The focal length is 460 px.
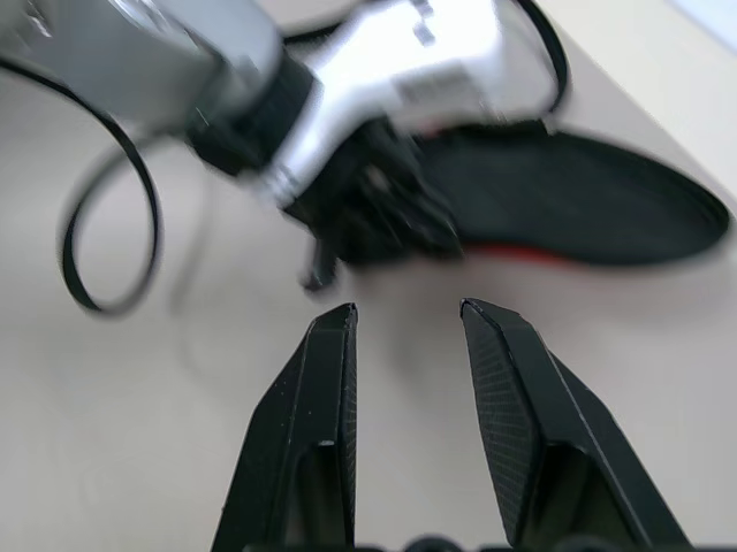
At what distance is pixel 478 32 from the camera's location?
6.16 inches

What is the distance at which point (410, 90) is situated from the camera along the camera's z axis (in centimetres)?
16.8

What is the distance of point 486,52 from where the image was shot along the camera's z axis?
0.514 ft

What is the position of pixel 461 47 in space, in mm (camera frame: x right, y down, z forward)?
(34, -80, 158)

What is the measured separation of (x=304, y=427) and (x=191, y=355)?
0.187 m

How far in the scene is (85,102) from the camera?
158 millimetres

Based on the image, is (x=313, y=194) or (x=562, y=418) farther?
(x=313, y=194)

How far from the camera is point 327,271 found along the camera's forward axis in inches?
8.47

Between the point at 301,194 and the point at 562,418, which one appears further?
the point at 301,194

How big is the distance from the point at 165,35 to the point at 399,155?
0.097 metres

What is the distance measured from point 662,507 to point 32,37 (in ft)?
0.587

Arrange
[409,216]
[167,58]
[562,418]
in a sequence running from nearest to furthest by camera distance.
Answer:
[562,418] < [167,58] < [409,216]

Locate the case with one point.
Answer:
[575, 201]

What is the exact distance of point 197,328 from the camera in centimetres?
23.7

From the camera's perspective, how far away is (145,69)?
145mm

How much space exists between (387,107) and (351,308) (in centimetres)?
11.0

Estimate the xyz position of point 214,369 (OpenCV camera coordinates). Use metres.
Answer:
(-0.075, 0.048, 0.229)

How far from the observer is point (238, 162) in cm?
17.7
